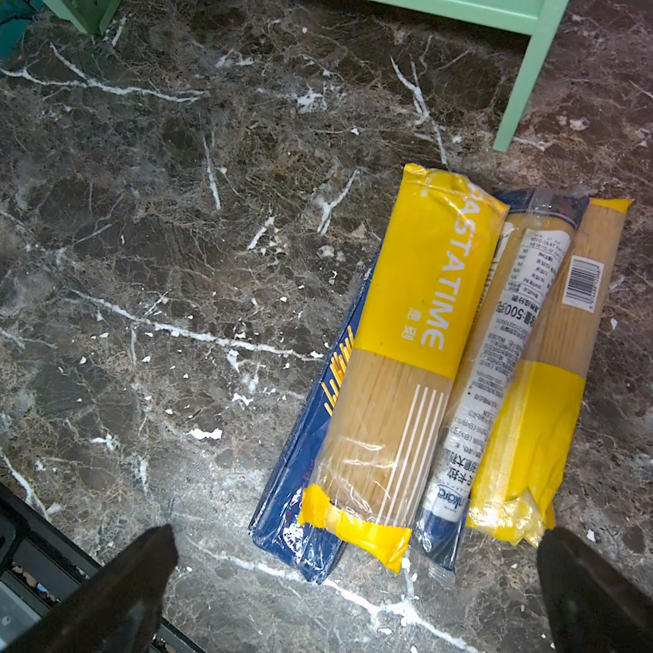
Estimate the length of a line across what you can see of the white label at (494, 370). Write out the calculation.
Actual size ≈ 20.7 cm
Opposite edges: (437, 516), (549, 231)
Size in the image = √((549 − 437)² + (516 − 231)²) = 306 px
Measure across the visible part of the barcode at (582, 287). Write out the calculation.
Actual size ≈ 3.7 cm
Opposite edges: (578, 307), (588, 259)
Size in the image = √((588 − 578)² + (307 − 259)²) = 49 px
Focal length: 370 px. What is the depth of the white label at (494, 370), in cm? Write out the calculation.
Depth = focal length × actual size ÷ size in the image = 370 × 20.7 ÷ 306 = 25.0 cm
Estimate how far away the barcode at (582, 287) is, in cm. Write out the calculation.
Depth = focal length × actual size ÷ size in the image = 370 × 3.7 ÷ 49 = 27.9 cm
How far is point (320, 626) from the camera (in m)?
0.294
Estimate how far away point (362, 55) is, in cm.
38.6
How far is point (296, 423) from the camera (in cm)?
30.2
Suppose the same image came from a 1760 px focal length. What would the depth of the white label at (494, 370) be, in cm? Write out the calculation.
Depth = focal length × actual size ÷ size in the image = 1760 × 20.7 ÷ 306 = 119.1 cm
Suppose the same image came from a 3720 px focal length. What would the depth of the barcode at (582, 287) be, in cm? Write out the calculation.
Depth = focal length × actual size ÷ size in the image = 3720 × 3.7 ÷ 49 = 280.9 cm
